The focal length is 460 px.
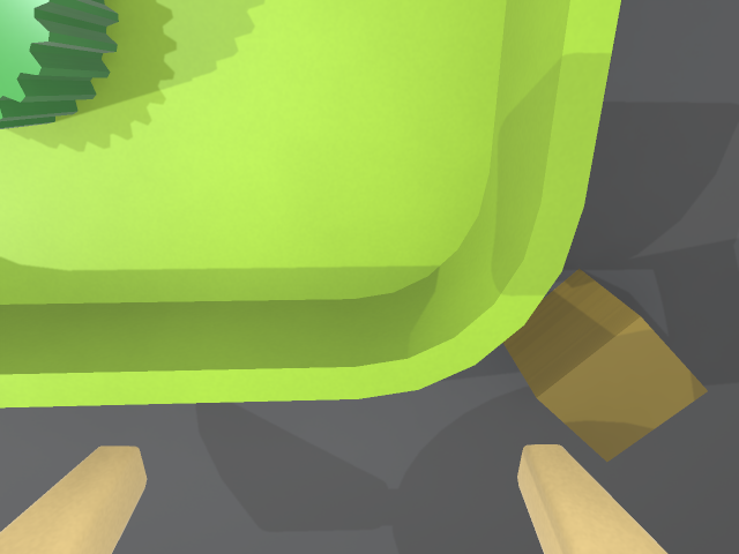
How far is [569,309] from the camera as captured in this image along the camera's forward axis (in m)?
0.092

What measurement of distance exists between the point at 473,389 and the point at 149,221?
3.11 inches

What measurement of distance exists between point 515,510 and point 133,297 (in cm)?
11.0

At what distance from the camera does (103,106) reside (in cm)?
8.0

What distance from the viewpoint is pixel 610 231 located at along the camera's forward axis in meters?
0.095

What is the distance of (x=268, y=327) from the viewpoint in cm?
8.4

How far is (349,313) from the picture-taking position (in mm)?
89

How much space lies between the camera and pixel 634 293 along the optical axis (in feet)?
0.332

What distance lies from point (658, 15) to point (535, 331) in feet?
0.200

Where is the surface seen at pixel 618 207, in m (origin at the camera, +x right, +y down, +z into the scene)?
(0.050, -0.014, 0.094)

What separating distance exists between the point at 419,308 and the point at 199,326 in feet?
0.133

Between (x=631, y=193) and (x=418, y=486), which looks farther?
(x=418, y=486)

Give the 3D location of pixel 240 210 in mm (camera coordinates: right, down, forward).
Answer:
(-24, -13, 88)

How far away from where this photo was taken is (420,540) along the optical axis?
127mm

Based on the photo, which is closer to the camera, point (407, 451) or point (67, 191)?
point (67, 191)

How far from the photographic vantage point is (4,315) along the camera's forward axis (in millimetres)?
88
